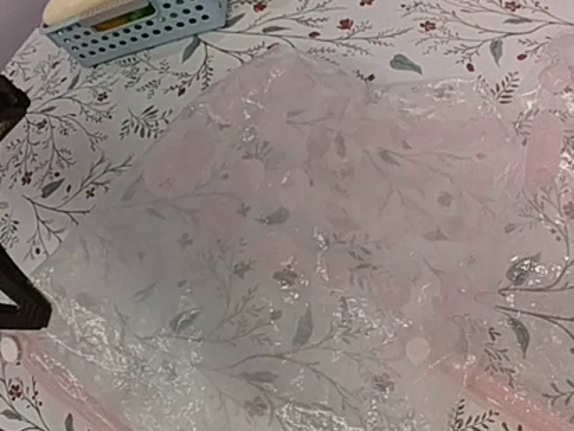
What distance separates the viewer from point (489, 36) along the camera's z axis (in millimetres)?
386

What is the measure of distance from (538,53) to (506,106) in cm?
7.2

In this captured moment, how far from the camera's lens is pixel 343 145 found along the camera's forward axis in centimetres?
37.8

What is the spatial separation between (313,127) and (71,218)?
246mm

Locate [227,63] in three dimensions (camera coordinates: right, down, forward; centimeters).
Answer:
(-5.8, -15.3, 45.8)

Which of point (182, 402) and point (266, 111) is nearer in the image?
point (182, 402)

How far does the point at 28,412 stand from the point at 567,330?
1.416 feet

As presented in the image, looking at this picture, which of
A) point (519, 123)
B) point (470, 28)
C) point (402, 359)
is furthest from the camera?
point (470, 28)

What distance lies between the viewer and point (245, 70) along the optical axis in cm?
44.6

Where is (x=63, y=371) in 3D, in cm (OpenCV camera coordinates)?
(-19.0, 13.4, 35.8)

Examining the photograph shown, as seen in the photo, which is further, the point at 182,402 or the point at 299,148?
the point at 299,148

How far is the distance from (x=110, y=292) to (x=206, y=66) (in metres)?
0.24

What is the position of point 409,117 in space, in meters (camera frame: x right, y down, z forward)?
(0.100, -0.079, 0.372)

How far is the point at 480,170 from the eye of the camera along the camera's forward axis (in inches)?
13.26

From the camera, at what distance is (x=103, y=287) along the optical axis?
1.258 ft

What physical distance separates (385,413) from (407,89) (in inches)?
10.09

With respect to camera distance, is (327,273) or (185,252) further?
(185,252)

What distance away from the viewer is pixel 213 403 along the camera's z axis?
31.5 centimetres

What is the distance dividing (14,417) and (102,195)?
22.8cm

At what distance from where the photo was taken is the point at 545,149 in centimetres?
32.8

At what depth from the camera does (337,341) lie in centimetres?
31.3

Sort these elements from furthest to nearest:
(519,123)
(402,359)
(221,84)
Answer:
(221,84) > (519,123) > (402,359)

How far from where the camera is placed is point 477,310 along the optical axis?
11.62 inches
